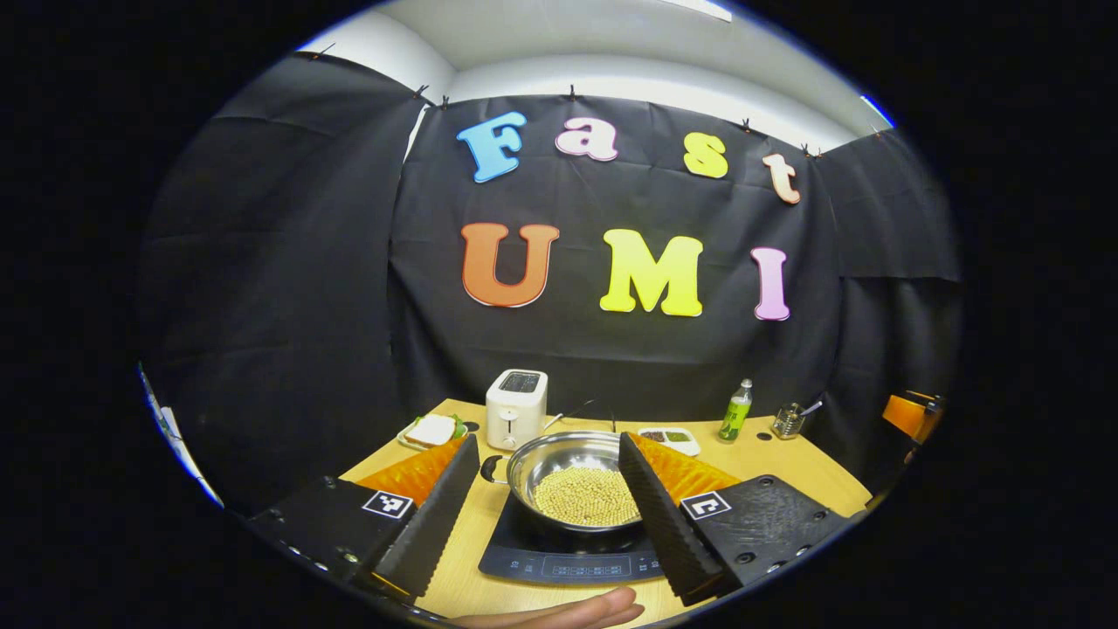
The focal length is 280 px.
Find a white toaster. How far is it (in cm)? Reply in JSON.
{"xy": [515, 406], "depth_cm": 55.7}
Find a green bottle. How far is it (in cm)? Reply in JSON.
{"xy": [736, 411], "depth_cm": 56.9}
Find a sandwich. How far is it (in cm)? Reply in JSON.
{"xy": [432, 430], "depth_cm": 57.7}
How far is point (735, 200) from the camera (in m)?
0.77
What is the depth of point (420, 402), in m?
0.91
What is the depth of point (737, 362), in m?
0.82
